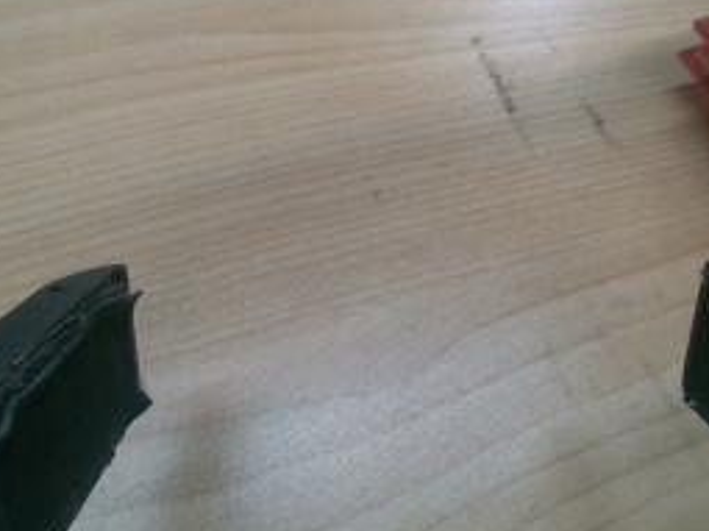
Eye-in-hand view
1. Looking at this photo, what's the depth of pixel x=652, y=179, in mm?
150 millimetres or so.
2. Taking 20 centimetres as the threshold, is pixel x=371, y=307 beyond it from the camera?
No.
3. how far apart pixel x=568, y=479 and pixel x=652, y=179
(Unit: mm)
I get 78 millimetres.
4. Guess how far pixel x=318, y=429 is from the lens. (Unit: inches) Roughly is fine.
That's 5 inches.
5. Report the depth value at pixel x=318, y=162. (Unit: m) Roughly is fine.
It's about 0.15 metres away.
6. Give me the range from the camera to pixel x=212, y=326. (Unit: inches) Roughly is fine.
Depth: 5 inches.
